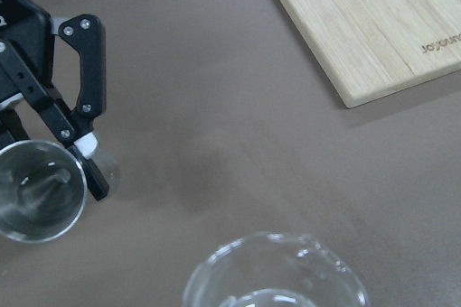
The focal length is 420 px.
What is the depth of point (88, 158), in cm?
24.8
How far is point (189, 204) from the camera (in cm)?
34.3
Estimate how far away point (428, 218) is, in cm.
32.6
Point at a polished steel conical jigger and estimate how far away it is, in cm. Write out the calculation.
Position in the image: (33, 183)
Edge pixels: (32, 140), (32, 242)
Apparent size = 242 - 140 = 102 px
Real size ≈ 4.8 cm
Distance from the camera = focal length · real size / apparent size = 420 · 4.8 / 102 = 19.8 cm
